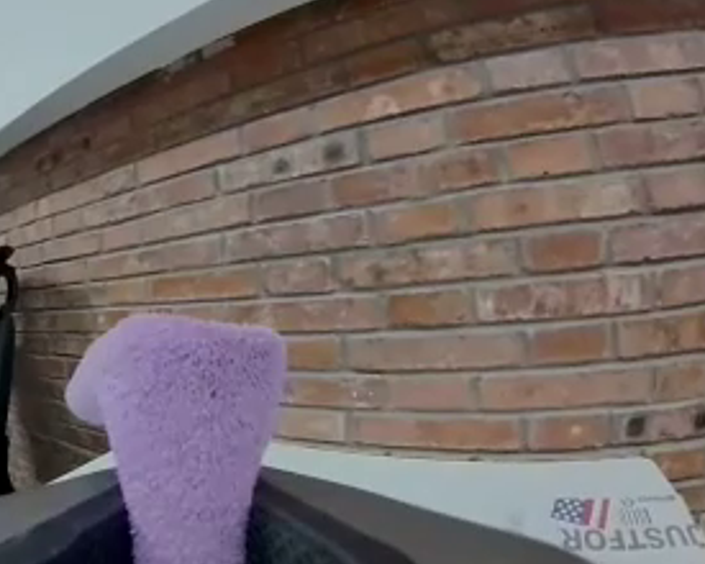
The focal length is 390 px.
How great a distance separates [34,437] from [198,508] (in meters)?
1.180

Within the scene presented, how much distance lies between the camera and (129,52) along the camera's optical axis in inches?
19.78

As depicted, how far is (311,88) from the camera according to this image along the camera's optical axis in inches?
22.54

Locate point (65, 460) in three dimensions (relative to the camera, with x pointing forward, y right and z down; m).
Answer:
(0.764, -0.706, 0.492)

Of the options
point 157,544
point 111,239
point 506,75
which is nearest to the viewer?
point 157,544

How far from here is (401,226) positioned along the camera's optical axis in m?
0.564

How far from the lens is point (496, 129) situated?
528 mm

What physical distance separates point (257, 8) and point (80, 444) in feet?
3.318

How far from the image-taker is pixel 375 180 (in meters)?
0.567

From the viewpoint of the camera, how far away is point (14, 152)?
0.747 metres

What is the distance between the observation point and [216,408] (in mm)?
75

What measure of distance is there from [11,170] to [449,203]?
1081 millimetres

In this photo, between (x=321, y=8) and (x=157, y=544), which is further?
(x=321, y=8)

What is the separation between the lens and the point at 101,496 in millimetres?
64

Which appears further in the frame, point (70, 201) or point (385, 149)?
point (70, 201)

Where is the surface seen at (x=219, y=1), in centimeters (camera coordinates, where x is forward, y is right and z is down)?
(45.5, -15.7, -40.3)

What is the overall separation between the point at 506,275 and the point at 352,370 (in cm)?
25.0

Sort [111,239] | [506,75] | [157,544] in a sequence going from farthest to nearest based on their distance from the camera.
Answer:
1. [111,239]
2. [506,75]
3. [157,544]

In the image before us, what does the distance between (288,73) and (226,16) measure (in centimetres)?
13.2

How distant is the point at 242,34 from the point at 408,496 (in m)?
0.745

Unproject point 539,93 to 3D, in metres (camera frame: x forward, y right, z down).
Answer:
(0.512, 0.264, -0.242)

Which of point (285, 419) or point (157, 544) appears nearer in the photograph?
point (157, 544)

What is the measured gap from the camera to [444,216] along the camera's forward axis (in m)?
0.552
